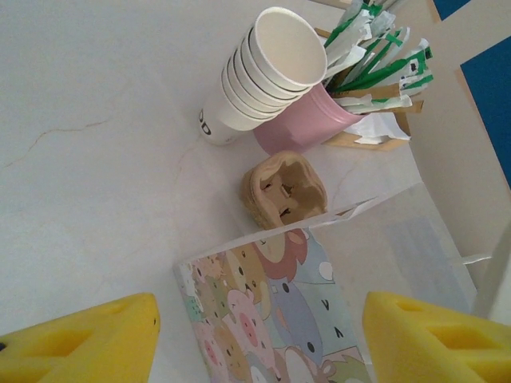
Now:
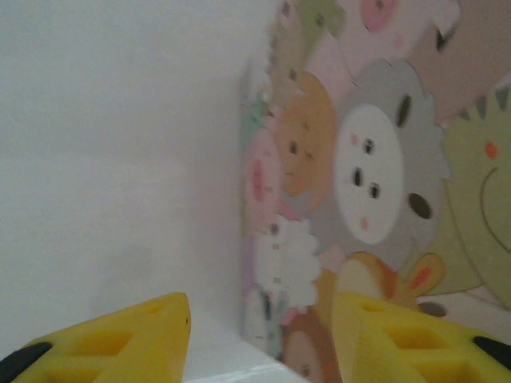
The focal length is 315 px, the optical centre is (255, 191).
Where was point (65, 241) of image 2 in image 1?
out of view
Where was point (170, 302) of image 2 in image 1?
on the gripper
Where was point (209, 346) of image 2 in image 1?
out of view
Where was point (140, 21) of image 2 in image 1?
[68, 226]
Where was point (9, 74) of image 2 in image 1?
out of view
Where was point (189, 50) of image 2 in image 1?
[109, 236]
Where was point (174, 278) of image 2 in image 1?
out of view
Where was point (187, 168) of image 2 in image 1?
hidden
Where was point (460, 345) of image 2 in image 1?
on the gripper
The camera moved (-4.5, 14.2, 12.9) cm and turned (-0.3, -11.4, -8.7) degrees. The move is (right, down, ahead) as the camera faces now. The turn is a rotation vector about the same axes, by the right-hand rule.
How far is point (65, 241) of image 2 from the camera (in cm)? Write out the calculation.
In image 1: out of view, so can't triangulate
Depth by eye ~ 19.3 cm
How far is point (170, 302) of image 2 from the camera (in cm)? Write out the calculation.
In image 1: it moves with the camera, so can't triangulate
Depth by eye ~ 8.3 cm
